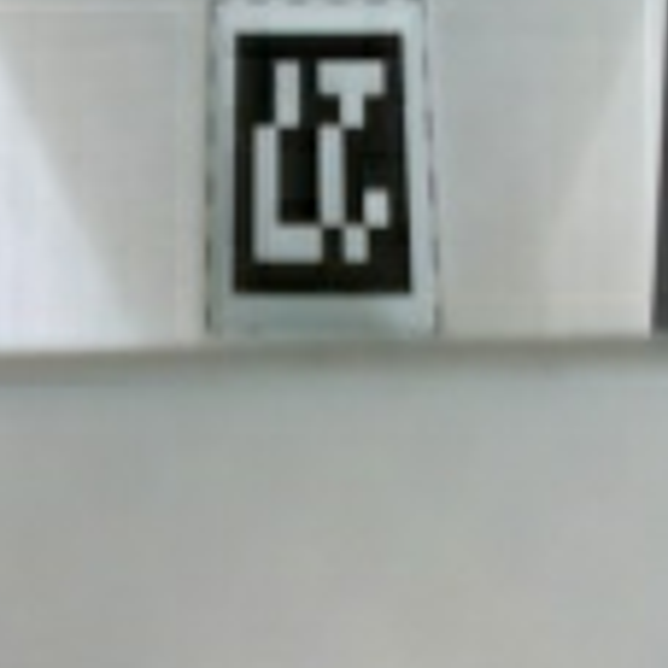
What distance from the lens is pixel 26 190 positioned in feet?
0.360

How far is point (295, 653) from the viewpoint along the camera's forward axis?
0.082 metres

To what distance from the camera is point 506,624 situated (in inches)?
3.28

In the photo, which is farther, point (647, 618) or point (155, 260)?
point (155, 260)

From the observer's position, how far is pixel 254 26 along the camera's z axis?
10.9 cm

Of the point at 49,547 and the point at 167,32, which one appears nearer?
the point at 49,547

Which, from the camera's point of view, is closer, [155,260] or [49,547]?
[49,547]

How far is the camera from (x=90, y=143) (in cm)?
10.9

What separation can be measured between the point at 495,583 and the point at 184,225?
0.152 ft

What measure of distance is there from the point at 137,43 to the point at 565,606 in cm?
6.0

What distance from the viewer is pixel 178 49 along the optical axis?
0.356ft

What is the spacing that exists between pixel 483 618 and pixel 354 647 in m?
0.012

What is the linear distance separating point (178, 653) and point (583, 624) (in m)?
0.036

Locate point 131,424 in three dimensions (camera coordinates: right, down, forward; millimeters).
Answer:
(-17, 4, 79)

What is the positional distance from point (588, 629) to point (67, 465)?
4.7 centimetres

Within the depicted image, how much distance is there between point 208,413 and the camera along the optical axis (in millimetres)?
79

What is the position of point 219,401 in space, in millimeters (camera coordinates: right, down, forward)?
(-10, 3, 79)

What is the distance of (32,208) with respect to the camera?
0.360 feet

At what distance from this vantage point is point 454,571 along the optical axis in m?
0.082

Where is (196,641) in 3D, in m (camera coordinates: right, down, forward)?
(-0.012, 0.015, 0.081)
